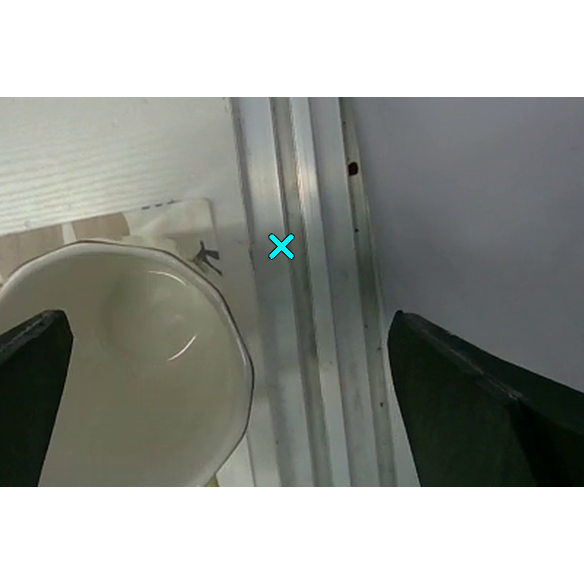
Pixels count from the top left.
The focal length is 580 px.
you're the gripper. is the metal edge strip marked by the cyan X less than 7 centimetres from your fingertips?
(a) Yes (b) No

(b)

